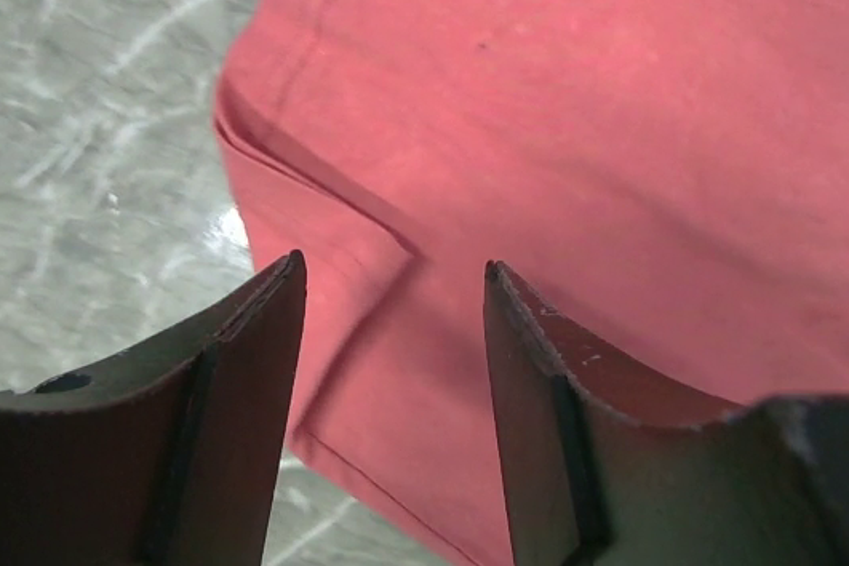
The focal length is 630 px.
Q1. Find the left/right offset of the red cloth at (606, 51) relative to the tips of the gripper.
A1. 60 mm to the right

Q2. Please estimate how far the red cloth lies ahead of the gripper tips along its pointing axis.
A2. approx. 70 mm

